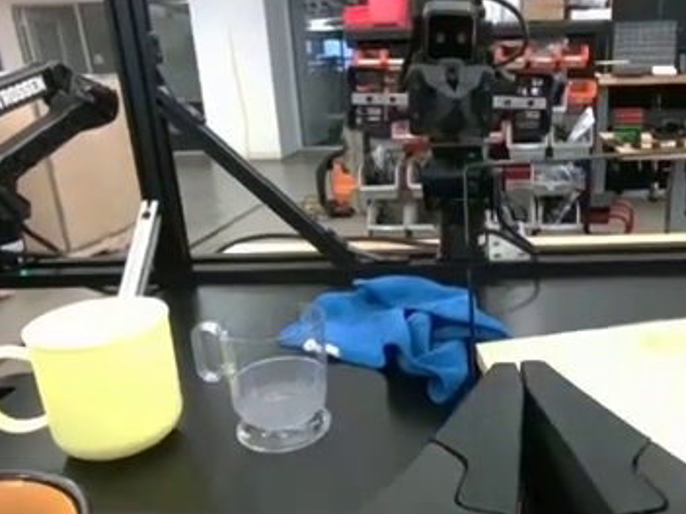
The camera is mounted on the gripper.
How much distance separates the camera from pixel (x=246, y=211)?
366 centimeters
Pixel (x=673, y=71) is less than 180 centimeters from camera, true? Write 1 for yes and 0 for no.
0
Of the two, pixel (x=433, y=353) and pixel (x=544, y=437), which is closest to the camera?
Pixel (x=544, y=437)
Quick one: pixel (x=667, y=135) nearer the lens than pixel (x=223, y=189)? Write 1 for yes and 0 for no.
1
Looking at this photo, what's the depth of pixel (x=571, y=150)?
212 centimeters
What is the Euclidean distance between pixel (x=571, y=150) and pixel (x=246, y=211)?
204 centimeters
